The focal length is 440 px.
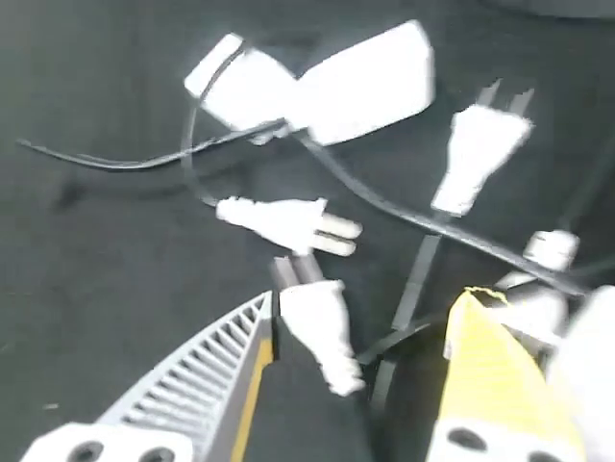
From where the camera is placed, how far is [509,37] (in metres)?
0.184

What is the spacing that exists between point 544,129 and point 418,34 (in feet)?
0.198

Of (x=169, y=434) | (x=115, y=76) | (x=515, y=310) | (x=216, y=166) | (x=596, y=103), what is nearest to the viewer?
(x=169, y=434)

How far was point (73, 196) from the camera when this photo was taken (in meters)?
0.218

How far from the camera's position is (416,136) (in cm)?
18.0

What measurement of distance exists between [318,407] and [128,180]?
0.448ft

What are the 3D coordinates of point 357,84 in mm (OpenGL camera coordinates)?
(24, 56, -173)

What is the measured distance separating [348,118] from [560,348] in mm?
113

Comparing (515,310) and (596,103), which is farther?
(596,103)

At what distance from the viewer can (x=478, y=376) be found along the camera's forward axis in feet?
0.271

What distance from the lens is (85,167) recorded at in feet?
0.729

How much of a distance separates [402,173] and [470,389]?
11.0 centimetres

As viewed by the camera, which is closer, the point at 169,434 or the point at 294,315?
the point at 169,434

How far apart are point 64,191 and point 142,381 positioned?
168mm

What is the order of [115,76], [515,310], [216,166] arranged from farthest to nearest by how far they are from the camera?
[115,76]
[216,166]
[515,310]

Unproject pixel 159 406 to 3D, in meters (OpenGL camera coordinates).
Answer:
(-0.025, -0.033, -0.080)

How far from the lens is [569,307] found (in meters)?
0.140

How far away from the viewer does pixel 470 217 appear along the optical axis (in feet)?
0.540

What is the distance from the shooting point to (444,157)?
174 mm

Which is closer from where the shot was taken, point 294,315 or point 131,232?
point 294,315

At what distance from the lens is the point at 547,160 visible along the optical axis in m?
0.164

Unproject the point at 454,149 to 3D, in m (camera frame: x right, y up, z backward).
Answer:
(0.060, 0.029, -0.167)

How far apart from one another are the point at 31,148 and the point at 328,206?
0.553ft
